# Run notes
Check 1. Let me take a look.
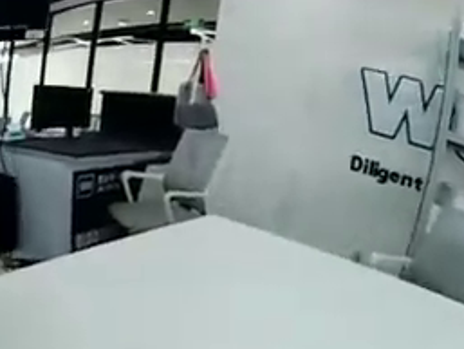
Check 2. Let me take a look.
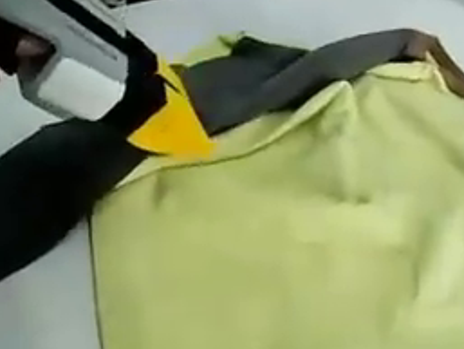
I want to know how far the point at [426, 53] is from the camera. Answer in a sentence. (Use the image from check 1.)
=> The camera is separated from the point at [426, 53] by 2.31 meters.
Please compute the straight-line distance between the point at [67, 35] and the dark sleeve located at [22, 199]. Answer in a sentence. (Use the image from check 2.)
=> The direct distance between the point at [67, 35] and the dark sleeve located at [22, 199] works out to 0.10 meters.
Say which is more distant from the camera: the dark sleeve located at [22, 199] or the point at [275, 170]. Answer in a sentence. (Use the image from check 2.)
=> Of the two, the dark sleeve located at [22, 199] and the point at [275, 170], the farther is the point at [275, 170].
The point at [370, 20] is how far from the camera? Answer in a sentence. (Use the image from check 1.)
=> The range from the camera to the point at [370, 20] is 2.44 meters.
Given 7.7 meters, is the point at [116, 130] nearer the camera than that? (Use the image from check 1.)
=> yes
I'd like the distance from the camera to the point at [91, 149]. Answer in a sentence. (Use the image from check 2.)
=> The z-distance from the camera to the point at [91, 149] is 0.20 meters.
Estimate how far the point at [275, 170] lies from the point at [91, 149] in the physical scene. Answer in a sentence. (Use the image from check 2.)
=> A string stretched from the point at [91, 149] to the point at [275, 170] would measure 0.10 meters.
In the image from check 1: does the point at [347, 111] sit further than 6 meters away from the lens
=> no
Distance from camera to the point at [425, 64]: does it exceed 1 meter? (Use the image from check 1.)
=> yes
